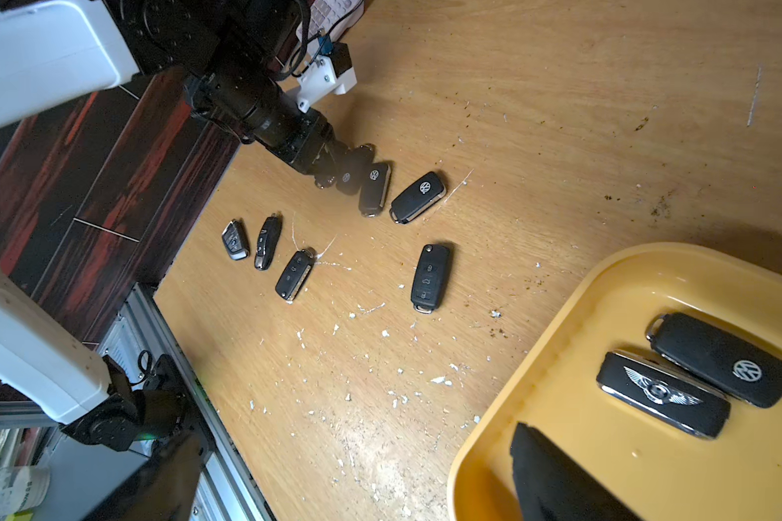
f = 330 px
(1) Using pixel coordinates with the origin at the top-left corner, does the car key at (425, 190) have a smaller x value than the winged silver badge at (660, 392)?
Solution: yes
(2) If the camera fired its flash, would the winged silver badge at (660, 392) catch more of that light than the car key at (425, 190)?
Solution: yes
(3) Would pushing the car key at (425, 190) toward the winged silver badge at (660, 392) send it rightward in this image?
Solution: yes
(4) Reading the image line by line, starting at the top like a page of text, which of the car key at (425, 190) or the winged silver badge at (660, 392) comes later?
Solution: the winged silver badge
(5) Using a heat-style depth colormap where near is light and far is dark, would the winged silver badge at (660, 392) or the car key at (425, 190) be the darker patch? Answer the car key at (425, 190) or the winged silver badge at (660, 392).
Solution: the car key
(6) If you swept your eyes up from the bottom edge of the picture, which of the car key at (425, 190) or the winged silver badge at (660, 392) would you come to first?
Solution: the winged silver badge
